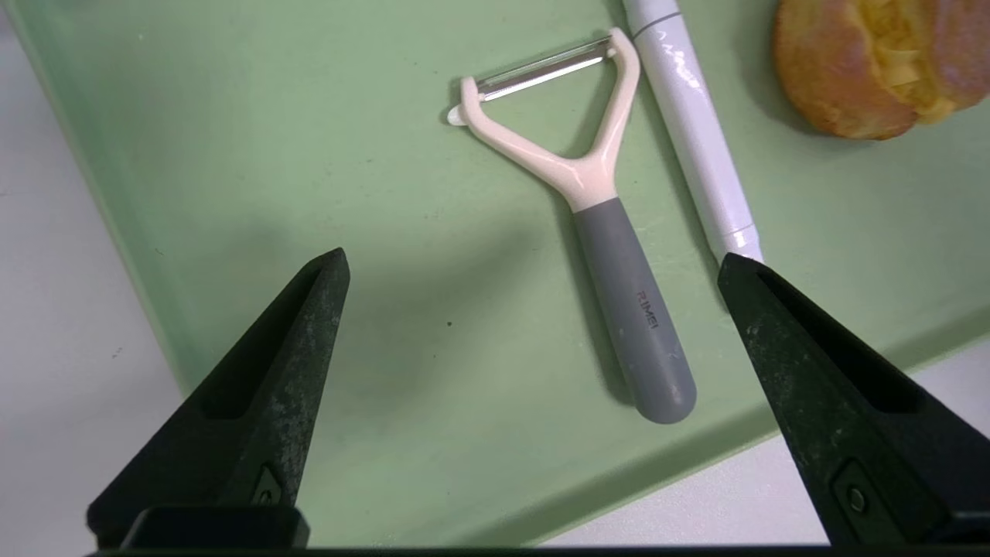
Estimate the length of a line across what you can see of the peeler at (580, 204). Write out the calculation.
Actual size ≈ 13.8 cm
Edges: (534, 62), (651, 420)
Apparent size = √((651 - 534)² + (420 - 62)²) = 377 px
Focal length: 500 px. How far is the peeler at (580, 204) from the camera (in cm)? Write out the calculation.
Distance from the camera = focal length · actual size / apparent size = 500 · 13.8 / 377 = 18.3 cm
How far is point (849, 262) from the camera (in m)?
0.208
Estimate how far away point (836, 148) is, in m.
0.204
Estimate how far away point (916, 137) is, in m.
0.209
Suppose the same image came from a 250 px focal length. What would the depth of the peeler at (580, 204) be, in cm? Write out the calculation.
Distance from the camera = focal length · actual size / apparent size = 250 · 13.8 / 377 = 9.2 cm
